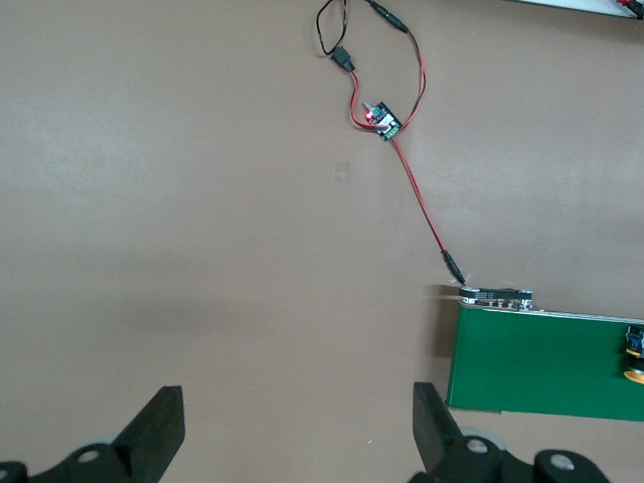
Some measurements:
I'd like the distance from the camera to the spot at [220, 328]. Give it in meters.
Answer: 0.605 meters.
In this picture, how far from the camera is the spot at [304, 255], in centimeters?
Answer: 60.1 centimeters.
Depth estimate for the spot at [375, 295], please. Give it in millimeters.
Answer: 613 millimeters.
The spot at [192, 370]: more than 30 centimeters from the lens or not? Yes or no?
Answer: Yes.
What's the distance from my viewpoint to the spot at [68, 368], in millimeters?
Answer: 599 millimeters.
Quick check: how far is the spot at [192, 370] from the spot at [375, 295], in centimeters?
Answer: 31.1 centimeters.
